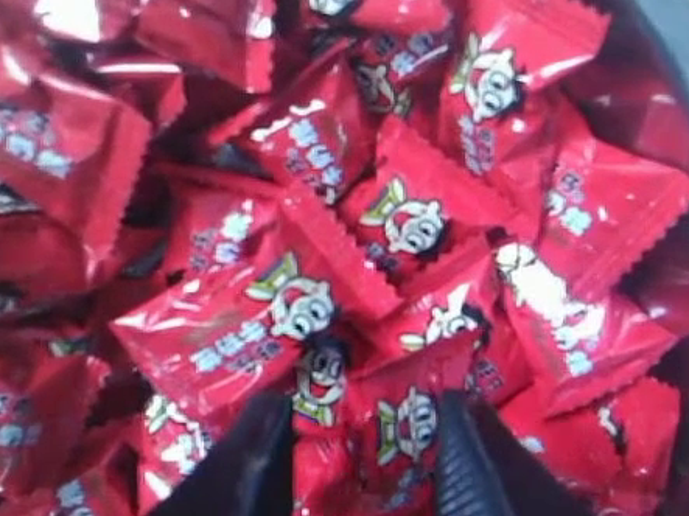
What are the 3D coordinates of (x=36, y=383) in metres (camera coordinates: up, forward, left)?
(-0.022, 0.137, 0.053)

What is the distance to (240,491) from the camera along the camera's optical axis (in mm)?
86

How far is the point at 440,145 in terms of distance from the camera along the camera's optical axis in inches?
5.64

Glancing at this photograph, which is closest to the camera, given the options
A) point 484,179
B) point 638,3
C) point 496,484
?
point 496,484

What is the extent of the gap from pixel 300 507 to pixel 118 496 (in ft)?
0.117

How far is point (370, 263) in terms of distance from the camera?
5.45 inches

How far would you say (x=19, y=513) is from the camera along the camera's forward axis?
141mm

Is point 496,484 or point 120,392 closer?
point 496,484

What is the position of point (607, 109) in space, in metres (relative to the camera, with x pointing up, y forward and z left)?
(0.027, 0.137, -0.048)

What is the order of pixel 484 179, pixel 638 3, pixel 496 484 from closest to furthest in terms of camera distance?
pixel 496 484
pixel 638 3
pixel 484 179

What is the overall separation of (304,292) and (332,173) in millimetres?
24

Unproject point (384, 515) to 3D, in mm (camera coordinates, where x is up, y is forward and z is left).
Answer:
(-48, 144, -8)

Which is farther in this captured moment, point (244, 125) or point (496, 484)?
point (244, 125)

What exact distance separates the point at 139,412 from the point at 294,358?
1.48 inches

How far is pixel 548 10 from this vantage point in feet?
0.385

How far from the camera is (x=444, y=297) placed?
144 millimetres

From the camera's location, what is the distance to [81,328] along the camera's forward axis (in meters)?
0.148

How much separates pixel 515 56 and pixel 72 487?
11.2 centimetres

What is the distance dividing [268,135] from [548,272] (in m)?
0.058

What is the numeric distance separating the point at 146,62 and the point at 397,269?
0.187 ft

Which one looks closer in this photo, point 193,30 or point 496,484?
point 496,484

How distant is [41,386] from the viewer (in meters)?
0.137

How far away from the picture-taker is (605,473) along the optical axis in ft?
0.444
